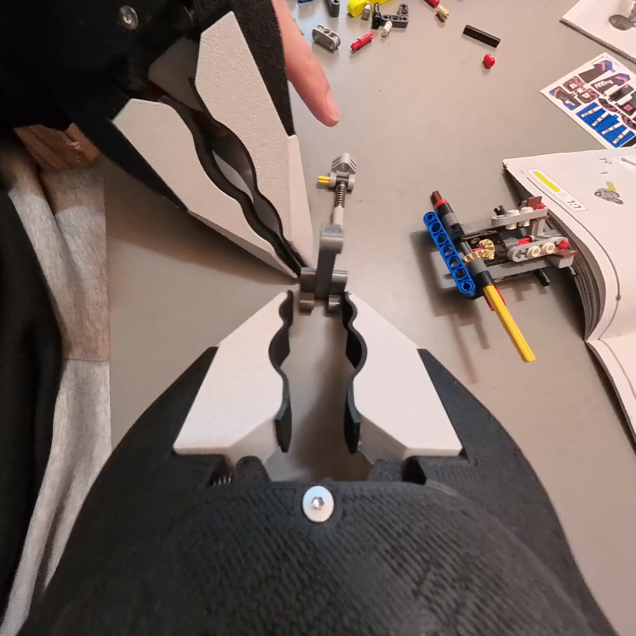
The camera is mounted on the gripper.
How much farther than the spot at pixel (160, 417) is the spot at pixel (411, 235) from the camera?
Answer: ~10.2 cm
Between the spot at pixel (584, 161) and the spot at pixel (100, 117), what's closest to the camera?
Answer: the spot at pixel (100, 117)
What's the depth to the spot at pixel (196, 558)?
Answer: ~4.3 cm
Camera distance of the spot at pixel (85, 462)?
Answer: ~17.6 cm
The spot at pixel (406, 462) is how far from the camera?
Answer: ~6.4 cm
